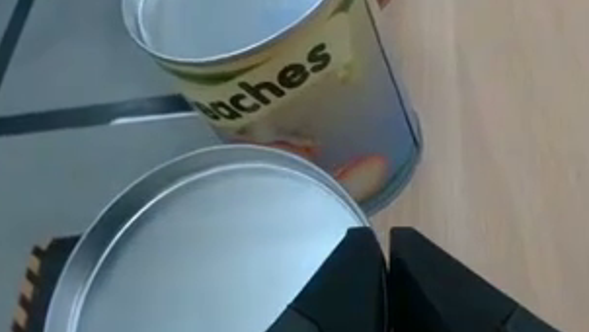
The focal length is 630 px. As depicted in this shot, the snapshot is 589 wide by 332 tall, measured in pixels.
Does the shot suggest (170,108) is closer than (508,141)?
No

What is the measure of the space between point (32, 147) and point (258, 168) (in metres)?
1.739

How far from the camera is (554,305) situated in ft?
0.594

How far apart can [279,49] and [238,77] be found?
0.012m

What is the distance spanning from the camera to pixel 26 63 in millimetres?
1907

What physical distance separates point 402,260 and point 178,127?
1.519 metres

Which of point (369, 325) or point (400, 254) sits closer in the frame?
point (369, 325)

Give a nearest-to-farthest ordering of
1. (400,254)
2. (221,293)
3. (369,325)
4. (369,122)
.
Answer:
(369,325) → (400,254) → (221,293) → (369,122)

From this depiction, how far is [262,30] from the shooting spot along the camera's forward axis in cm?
15.2

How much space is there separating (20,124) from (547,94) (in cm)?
178.7

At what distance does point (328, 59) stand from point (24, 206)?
1.631 metres

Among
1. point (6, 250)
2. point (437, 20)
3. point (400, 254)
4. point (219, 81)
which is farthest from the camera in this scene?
point (6, 250)

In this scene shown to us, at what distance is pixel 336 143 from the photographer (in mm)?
176

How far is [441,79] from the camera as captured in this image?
0.231 m

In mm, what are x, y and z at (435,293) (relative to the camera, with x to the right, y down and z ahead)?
(18, 16, 79)

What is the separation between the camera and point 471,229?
201 millimetres

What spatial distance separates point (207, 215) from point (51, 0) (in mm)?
2095

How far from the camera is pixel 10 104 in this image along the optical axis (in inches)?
72.44

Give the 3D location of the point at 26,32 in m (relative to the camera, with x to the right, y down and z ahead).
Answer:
(-0.830, -0.416, 1.984)

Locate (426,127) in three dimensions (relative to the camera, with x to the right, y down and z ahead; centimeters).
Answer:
(4.7, -1.4, 22.3)

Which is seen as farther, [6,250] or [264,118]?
[6,250]

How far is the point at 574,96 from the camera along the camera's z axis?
210mm

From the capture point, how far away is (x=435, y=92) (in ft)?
0.751
